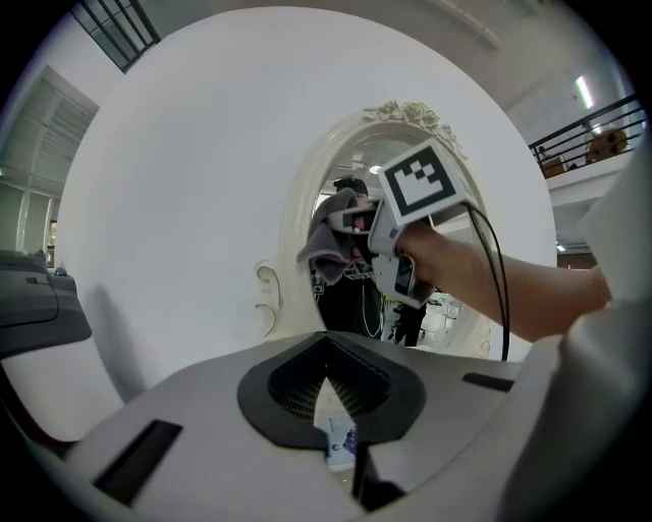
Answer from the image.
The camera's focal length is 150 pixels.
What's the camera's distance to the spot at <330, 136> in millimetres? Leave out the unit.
244
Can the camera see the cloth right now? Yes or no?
Yes
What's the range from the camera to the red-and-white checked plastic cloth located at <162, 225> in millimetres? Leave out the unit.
Red-and-white checked plastic cloth not visible
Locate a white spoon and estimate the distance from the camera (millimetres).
No white spoon visible
